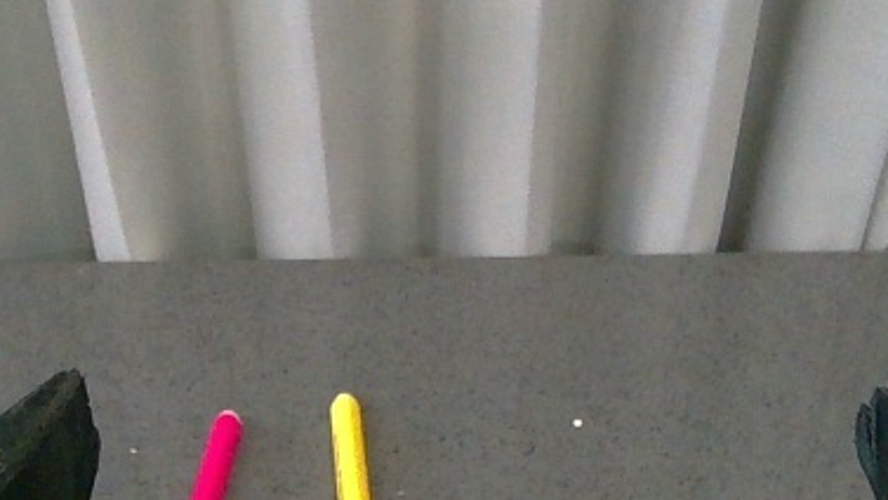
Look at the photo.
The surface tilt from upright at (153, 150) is 4 degrees.
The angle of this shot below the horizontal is 31 degrees.
